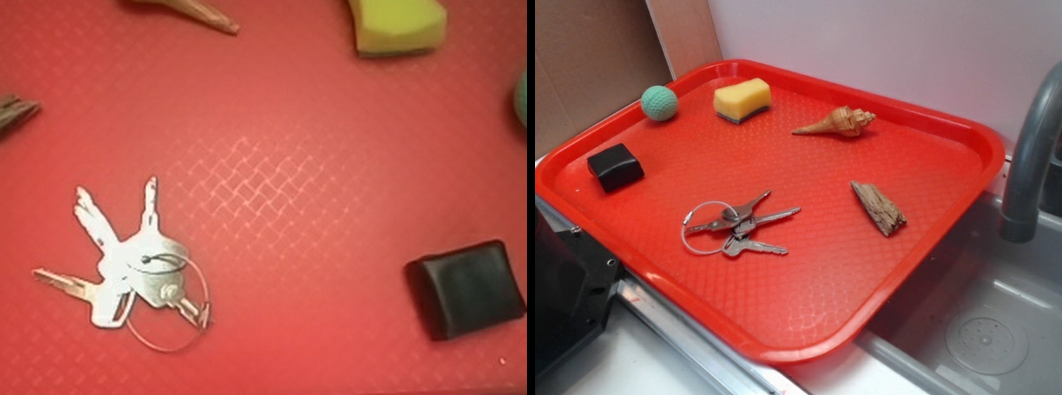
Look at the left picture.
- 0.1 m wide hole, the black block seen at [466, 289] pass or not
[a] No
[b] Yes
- b
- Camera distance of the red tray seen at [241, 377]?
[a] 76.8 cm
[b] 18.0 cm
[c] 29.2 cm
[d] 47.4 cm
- c
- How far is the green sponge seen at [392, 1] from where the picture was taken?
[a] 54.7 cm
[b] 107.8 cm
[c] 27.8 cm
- c
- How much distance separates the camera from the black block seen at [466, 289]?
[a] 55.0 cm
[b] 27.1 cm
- b
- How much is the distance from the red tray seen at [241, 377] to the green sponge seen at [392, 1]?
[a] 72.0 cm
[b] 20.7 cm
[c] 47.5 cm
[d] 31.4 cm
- b
